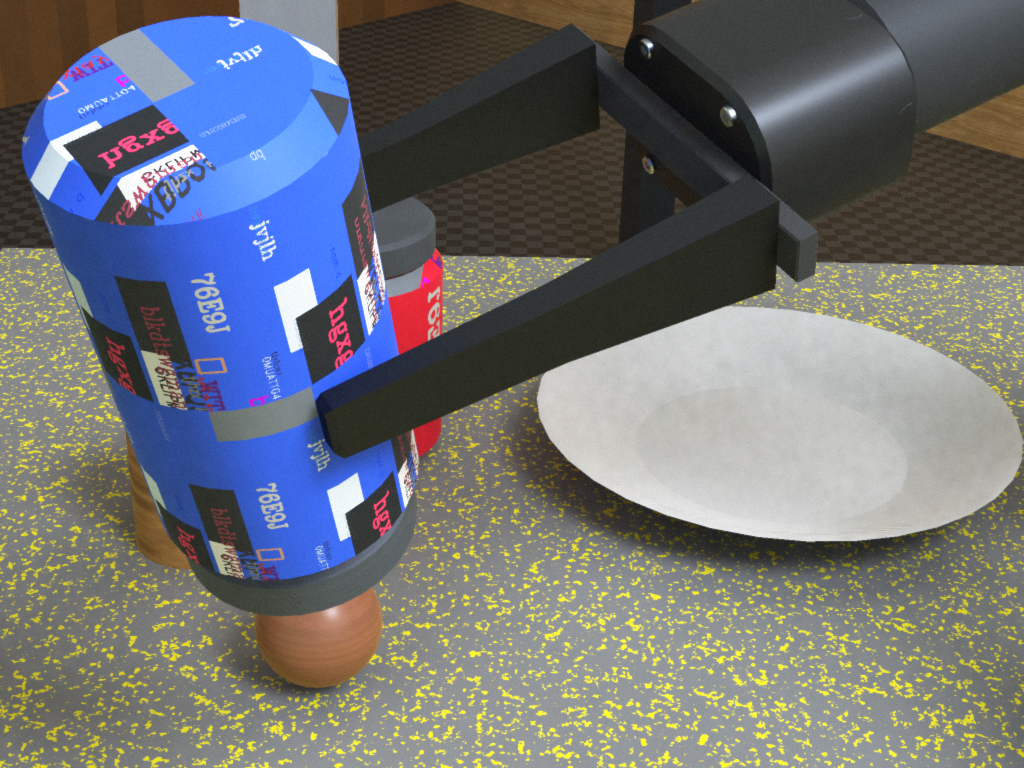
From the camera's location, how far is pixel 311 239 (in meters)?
0.307

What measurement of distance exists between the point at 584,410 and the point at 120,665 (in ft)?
0.762

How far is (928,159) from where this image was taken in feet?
10.775

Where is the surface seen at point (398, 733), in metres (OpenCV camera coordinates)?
(-0.037, 0.114, 0.517)

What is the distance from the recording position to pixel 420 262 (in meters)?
0.625

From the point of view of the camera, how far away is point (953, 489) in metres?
0.635

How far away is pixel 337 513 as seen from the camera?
359 mm

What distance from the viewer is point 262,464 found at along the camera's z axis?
33.9cm

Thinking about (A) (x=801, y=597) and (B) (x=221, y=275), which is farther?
(A) (x=801, y=597)

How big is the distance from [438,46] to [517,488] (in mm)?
3376

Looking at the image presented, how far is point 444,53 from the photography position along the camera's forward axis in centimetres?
385.7

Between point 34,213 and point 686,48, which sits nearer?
point 686,48

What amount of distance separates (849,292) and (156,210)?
597mm

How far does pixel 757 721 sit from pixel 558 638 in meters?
0.078

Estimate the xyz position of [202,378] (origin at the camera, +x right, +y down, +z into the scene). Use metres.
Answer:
(-0.062, -0.001, 0.320)

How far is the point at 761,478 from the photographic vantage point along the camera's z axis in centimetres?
65.8

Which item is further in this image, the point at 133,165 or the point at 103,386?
the point at 103,386
